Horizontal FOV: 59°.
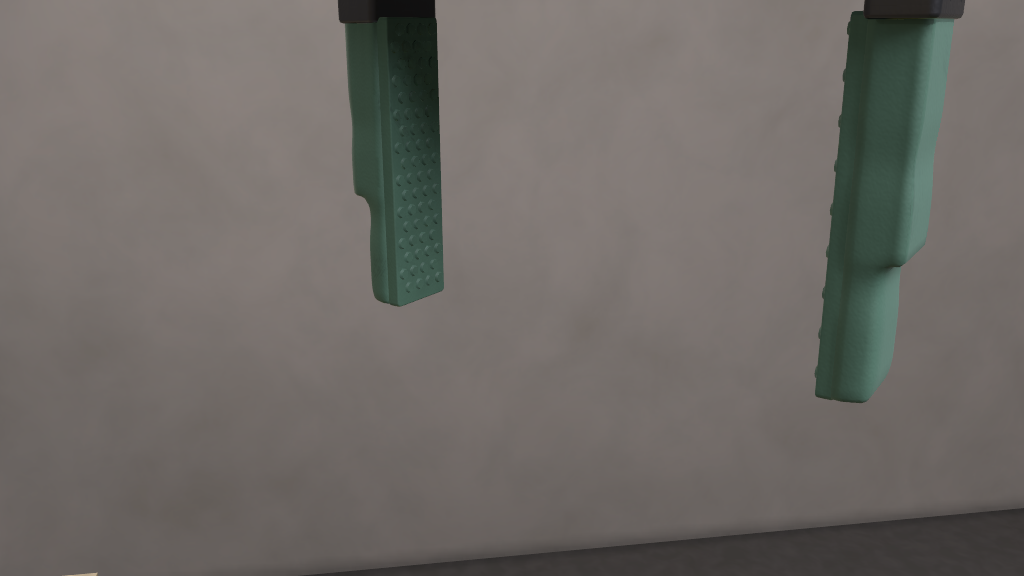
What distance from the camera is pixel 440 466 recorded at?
2.090 metres

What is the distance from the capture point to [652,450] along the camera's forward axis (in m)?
2.190

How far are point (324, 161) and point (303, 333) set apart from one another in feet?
1.224

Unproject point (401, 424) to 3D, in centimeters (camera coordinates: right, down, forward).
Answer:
(-25.0, 30.8, 204.4)

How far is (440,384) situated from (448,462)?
19.4 cm

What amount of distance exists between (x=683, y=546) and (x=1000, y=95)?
131.7cm

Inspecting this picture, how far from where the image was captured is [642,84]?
195.2cm

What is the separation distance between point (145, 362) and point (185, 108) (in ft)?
1.760

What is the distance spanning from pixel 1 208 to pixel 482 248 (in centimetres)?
95.7

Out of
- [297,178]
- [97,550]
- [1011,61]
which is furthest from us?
[1011,61]

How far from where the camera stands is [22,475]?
6.249ft

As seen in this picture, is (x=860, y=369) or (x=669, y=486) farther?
(x=669, y=486)

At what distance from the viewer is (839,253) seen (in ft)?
0.569

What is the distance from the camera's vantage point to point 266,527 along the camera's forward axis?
2.044 metres

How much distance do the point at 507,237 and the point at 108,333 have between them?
0.855m

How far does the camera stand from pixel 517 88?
74.83 inches

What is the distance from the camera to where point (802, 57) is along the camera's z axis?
6.587 feet

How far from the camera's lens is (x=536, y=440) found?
212.2 centimetres

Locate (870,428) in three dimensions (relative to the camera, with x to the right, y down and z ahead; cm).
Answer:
(91.1, 35.7, 229.9)

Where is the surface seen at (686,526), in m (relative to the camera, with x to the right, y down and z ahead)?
(0.437, 0.597, 2.266)

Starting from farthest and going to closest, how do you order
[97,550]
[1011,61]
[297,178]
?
[1011,61] → [97,550] → [297,178]

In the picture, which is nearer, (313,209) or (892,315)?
(892,315)
